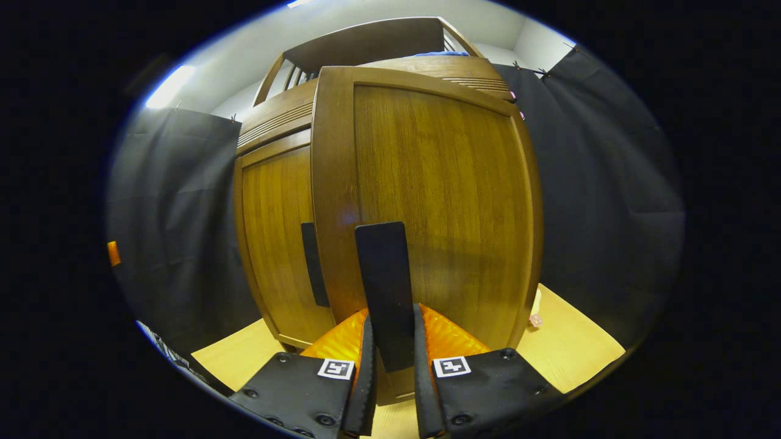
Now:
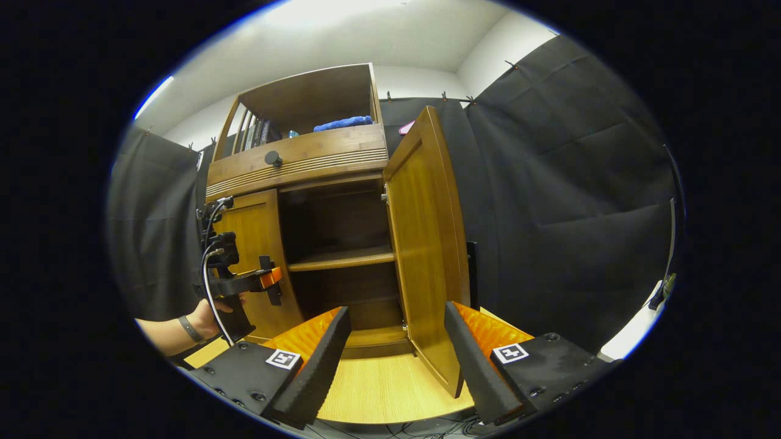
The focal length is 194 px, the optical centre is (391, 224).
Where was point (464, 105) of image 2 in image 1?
[538, 76]
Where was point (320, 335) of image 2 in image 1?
on the gripper
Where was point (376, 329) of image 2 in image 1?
hidden
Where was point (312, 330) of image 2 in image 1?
on the gripper
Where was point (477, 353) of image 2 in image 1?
on the gripper
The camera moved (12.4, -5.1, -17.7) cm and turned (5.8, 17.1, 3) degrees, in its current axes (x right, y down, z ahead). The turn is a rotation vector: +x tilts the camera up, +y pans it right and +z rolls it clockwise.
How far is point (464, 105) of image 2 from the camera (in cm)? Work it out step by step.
In image 1: (538, 76)
Lens distortion: too large to triangulate
Depth by eye ~ 106.8 cm
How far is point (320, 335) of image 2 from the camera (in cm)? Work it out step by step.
In image 1: it moves with the camera, so can't triangulate
Depth by eye ~ 9.6 cm
